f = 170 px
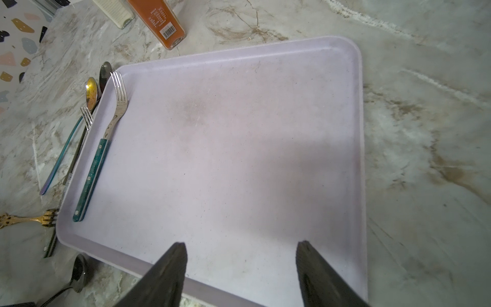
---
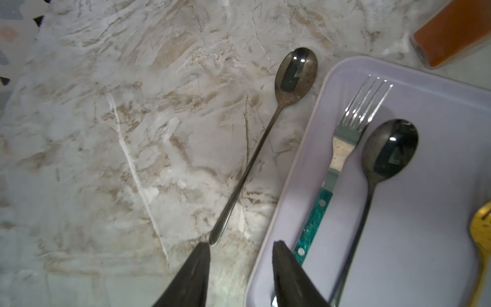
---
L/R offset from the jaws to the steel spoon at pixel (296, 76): Right 0.052 m
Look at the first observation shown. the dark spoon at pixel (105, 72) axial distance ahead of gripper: 0.269 m
